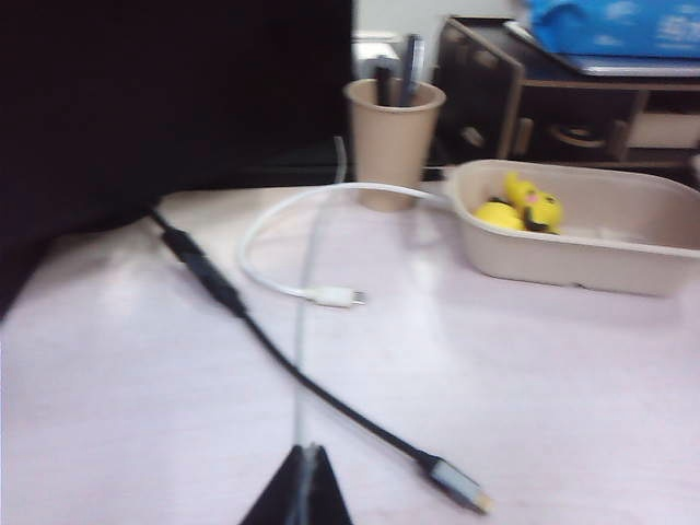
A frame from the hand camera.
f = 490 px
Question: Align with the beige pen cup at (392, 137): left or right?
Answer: Right

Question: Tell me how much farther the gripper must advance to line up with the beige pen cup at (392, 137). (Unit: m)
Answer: About 0.306 metres

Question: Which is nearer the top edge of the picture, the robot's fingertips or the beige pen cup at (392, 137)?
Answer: The beige pen cup at (392, 137)

